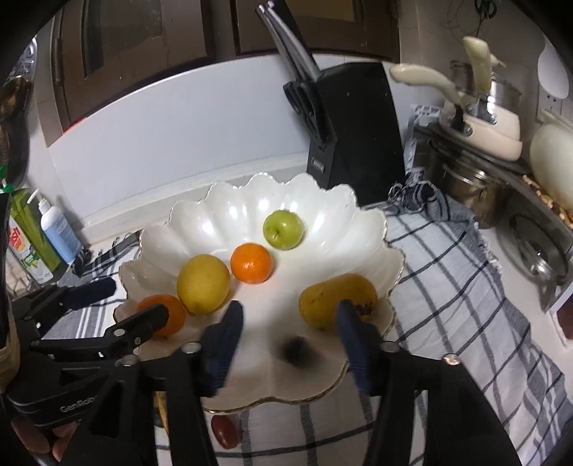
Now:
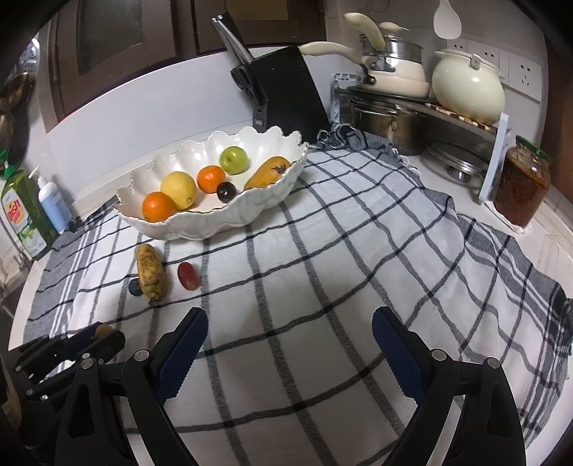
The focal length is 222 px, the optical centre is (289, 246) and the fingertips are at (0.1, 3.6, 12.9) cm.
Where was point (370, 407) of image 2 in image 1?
out of view
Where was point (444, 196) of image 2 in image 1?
[523, 323]
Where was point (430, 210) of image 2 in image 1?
[507, 344]
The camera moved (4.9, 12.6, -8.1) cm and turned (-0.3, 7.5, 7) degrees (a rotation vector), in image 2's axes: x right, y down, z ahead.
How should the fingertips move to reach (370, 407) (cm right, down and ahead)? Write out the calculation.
Same point in image 1: out of view, so can't triangulate
Estimated depth: about 11.5 cm
Right of the camera: about 5.5 cm
Down from the camera: about 11.0 cm
Offset = (right, down, depth) - fingertips = (5.5, 11.0, 11.5) - (0.1, 3.6, 12.9) = (5.4, 7.4, -1.4) cm
Between the fingers? no
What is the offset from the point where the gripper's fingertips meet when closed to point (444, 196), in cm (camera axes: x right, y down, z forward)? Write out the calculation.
Same point in image 1: (523, 323)
Lens distortion: too large to triangulate
Estimated depth: about 25.0 cm
Right of the camera: about 21.7 cm
Down from the camera: about -7.0 cm
Offset = (right, down, depth) - fingertips = (21.7, -7.0, 25.0) - (0.1, 3.6, 12.9) = (21.6, -10.6, 12.1) cm
Between the fingers? no
